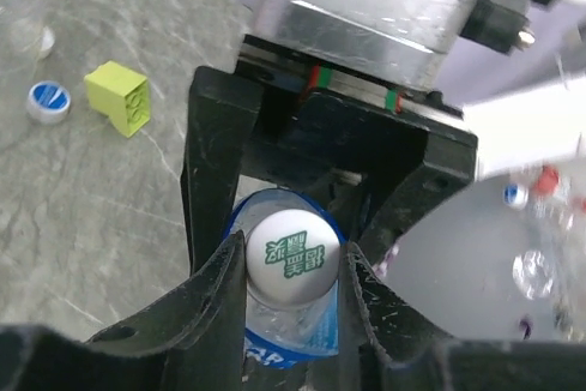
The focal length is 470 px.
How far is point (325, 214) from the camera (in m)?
0.186
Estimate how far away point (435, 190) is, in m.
0.160
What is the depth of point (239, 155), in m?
0.152
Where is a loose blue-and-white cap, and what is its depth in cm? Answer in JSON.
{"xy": [46, 101], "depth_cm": 37.0}
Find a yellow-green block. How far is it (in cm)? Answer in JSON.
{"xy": [118, 98], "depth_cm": 38.3}
